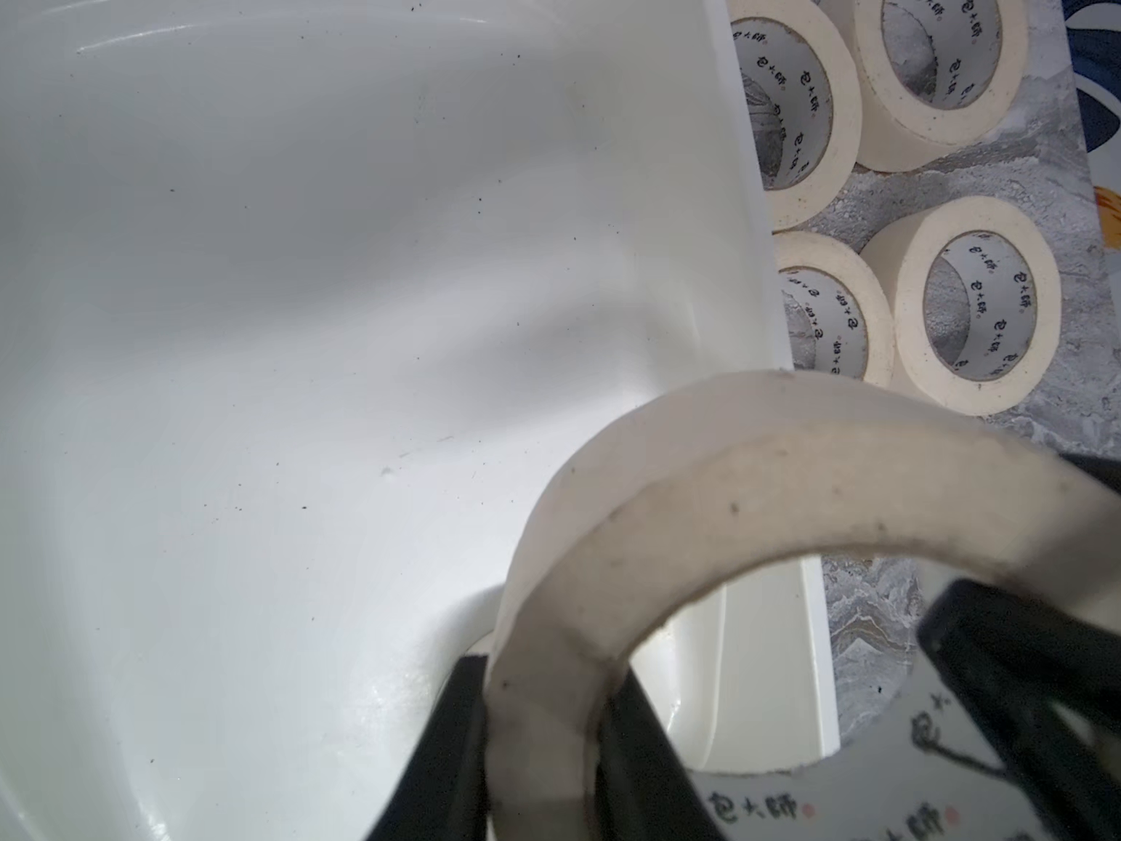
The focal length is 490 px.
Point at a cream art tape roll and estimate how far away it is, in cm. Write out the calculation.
Position in the image: (976, 234)
Endpoints: (945, 204), (994, 412)
Size in the image = √((994 − 945)² + (412 − 204)²) = 214 px
True size ≈ 11.2 cm
Distance from the camera = focal length × true size / size in the image = 490 × 11.2 / 214 = 25.6 cm
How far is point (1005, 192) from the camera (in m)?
0.315
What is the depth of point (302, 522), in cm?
23.7
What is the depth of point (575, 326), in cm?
26.1
